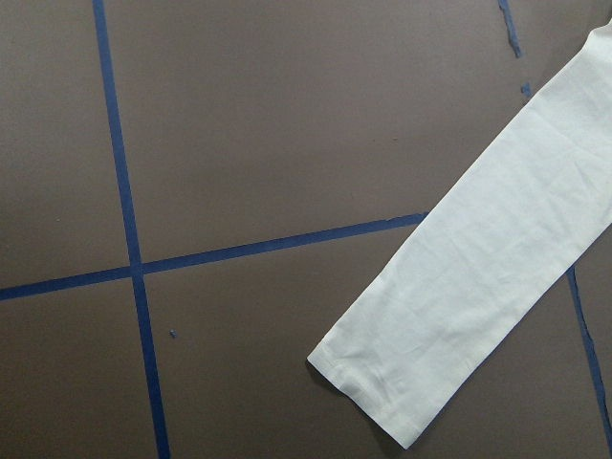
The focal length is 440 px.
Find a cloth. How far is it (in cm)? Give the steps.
Pixel: (530, 205)
Edge pixels: (453, 186), (556, 279)
Size in pixels = sqrt((556 - 453)^2 + (279 - 186)^2) = 139 px
Real size ≈ 13.2 cm
Depth = focal length * real size / size in pixels = 440 * 13.2 / 139 = 41.8 cm
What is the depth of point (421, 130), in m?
0.434
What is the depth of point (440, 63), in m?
0.444
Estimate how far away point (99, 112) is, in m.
0.411
